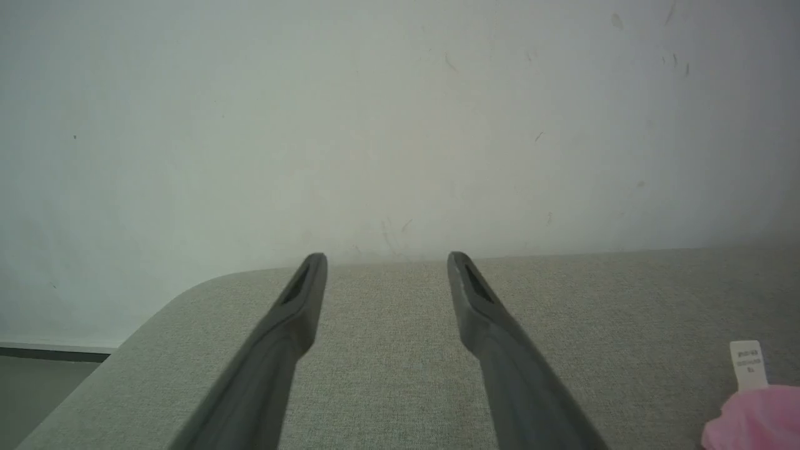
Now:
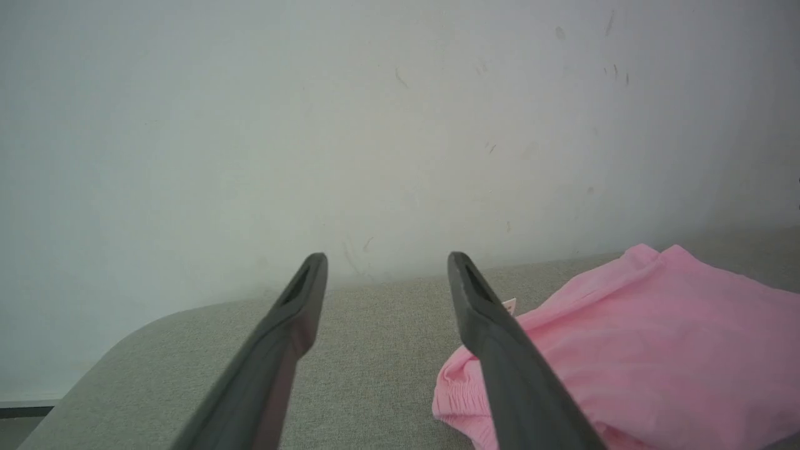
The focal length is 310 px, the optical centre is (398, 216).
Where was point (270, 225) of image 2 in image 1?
[317, 200]
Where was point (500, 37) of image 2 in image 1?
[553, 24]
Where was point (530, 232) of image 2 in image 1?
[570, 226]
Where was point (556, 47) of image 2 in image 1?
[611, 36]
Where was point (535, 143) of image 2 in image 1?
[583, 134]
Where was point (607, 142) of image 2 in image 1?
[660, 138]
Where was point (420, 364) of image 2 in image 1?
[450, 329]
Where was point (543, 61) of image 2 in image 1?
[596, 50]
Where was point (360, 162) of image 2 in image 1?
[405, 144]
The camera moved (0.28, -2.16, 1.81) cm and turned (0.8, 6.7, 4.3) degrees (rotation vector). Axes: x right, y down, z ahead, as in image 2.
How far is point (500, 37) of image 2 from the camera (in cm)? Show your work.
Same point in image 1: (553, 24)
Lens distortion: small
With the camera's turn undone = (553, 24) rotated by (-0.8, -6.7, -4.3) degrees = (495, 29)
Parallax in y = 29 − 37 = -8 px, too small to triangulate
Estimated depth ≈ 37.0 cm
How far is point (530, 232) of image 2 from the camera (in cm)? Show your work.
Same point in image 1: (570, 226)
Lens distortion: small
With the camera's turn undone = (570, 226) rotated by (-0.8, -6.7, -4.3) degrees = (526, 219)
Parallax in y = 219 − 232 = -13 px
Pixels from centre = 219 − 216 = 3 px
Depth = (focal length × move down − pixels from centre × move ahead) / parallax = (310 × (-2.16) − 3 × 1.81) / (-13) = (-669.6 − 5.43) / (-13) = -675.03 / (-13) = 51.9 cm
